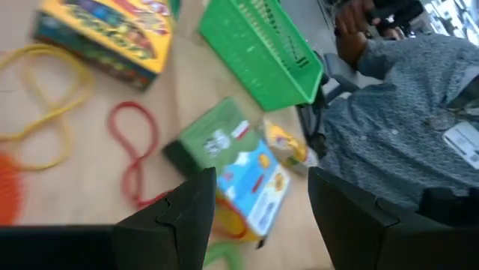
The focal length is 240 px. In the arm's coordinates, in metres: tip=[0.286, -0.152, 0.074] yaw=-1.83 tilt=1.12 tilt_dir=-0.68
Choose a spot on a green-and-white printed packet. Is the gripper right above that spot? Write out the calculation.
Green-and-white printed packet: at (232, 166)
Spot straight below the gripper: (175, 222)
Error right in the picture ~ 0.025 m
Error up in the picture ~ 0.040 m
Picture right, in the arm's axes = (cos(yaw), sin(yaw)) = (cos(-1.83), sin(-1.83)) = (-0.256, -0.967)
Picture up, in the arm's axes = (-sin(yaw), cos(yaw)) = (0.967, -0.256)
Move = error right * picture right + error up * picture up = 0.025 * (-0.256, -0.967) + 0.040 * (0.967, -0.256) = (0.032, -0.034) m
New position = tip + move = (0.286, -0.152) + (0.032, -0.034) = (0.318, -0.186) m
Length of the move = sqrt(0.032**2 + (-0.034)**2) = 0.047 m
Lined up (within 0.02 m)? 0.047 >= 0.02, so no
